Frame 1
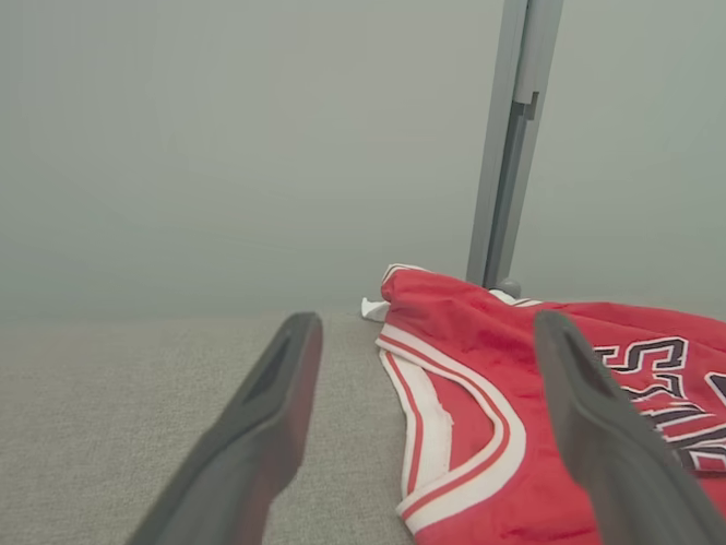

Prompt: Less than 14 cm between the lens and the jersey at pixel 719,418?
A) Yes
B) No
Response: B)

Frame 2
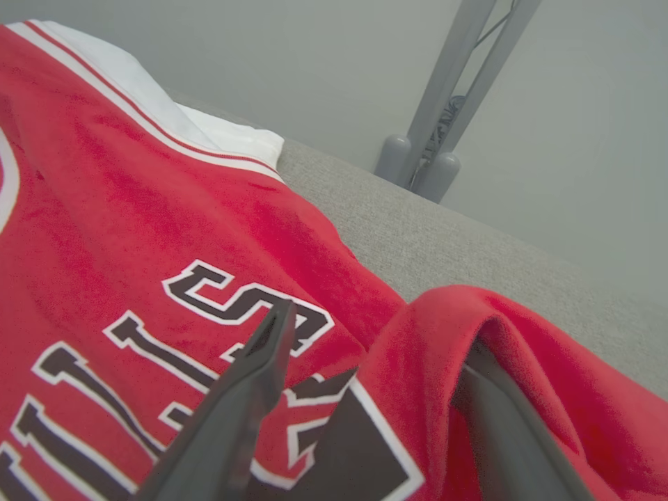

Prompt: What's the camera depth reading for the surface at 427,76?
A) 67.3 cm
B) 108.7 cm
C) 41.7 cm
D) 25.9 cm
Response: C)

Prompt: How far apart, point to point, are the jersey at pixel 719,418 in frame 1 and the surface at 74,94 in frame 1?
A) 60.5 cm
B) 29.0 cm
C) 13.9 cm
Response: A)

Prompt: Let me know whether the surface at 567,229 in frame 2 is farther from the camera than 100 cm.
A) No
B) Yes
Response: A)

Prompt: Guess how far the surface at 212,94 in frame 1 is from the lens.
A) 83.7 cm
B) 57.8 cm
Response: B)

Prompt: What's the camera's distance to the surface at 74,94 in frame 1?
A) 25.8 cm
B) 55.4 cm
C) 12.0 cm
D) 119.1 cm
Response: B)

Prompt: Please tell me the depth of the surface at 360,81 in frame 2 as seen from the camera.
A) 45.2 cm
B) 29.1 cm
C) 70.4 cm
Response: A)

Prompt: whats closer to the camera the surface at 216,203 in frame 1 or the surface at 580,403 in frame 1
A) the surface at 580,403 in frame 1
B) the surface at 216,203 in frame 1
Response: A)

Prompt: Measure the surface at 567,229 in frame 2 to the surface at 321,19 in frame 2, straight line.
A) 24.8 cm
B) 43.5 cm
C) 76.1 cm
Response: B)

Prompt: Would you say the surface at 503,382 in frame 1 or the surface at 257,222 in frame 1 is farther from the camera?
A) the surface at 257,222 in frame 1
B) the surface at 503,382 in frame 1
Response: A)

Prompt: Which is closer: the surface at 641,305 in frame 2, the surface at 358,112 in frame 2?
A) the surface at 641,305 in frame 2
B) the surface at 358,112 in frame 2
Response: A)

